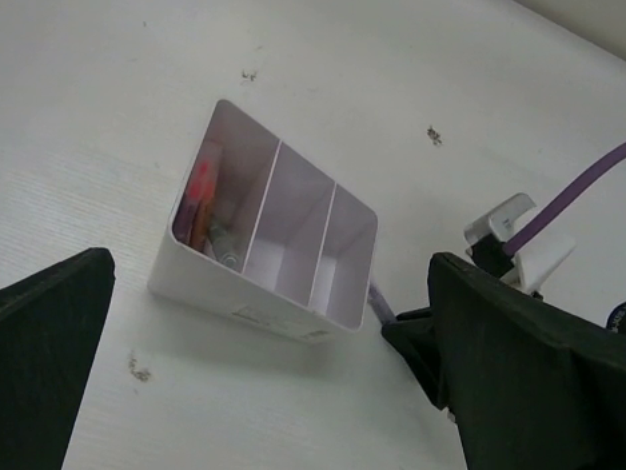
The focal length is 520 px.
Prompt: Relative to my gripper, is the box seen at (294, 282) on the left or the right?
Response: right

Prompt: Still short of the box after the jaws advance 210 millimeters straight ahead? Reply YES or NO.
Response: NO

